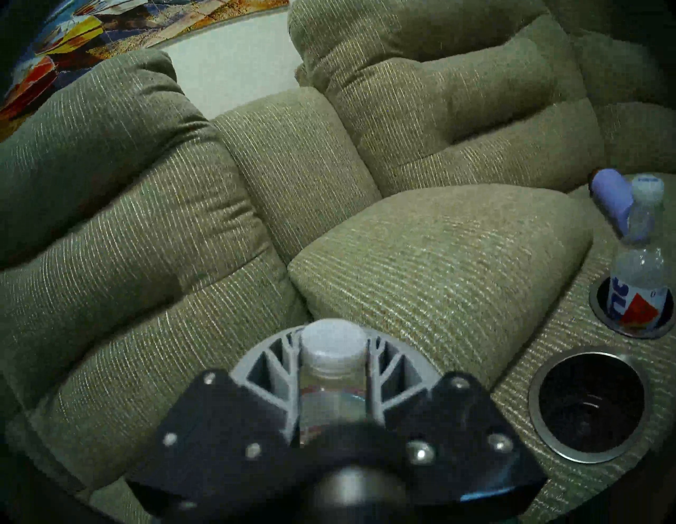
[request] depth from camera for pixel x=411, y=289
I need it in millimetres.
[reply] Approx. 223 millimetres
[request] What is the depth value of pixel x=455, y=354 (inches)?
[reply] Approx. 7.2 inches
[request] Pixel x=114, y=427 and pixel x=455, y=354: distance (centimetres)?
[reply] Approx. 47.2 centimetres
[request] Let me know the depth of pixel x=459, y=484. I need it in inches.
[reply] Approx. 1.8 inches
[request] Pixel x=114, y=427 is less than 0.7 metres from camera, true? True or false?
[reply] True
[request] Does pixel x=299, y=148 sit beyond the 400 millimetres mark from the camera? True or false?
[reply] True
